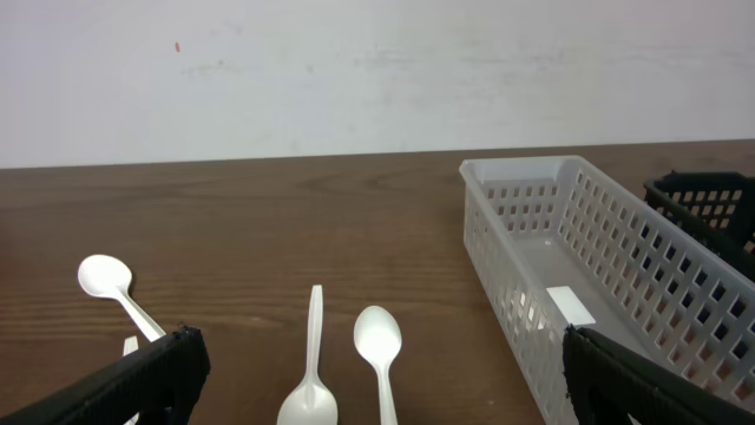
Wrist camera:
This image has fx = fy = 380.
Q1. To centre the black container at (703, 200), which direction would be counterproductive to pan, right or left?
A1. Left.

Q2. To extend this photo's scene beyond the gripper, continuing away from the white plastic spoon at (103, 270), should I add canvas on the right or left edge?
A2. Right.

